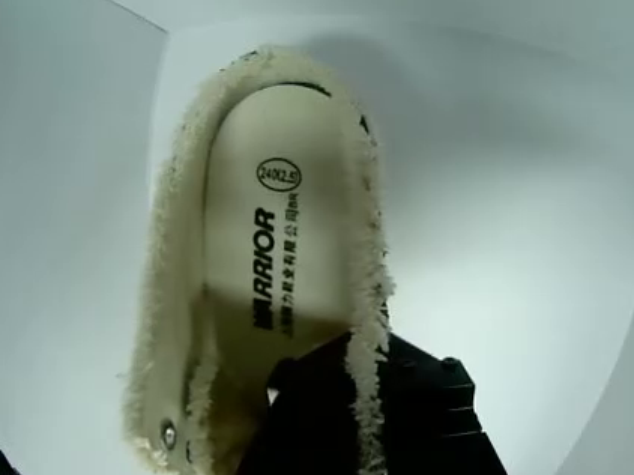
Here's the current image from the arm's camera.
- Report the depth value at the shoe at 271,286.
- around 11.7cm
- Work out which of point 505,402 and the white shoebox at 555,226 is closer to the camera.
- the white shoebox at 555,226
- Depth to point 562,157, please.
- around 11.1cm
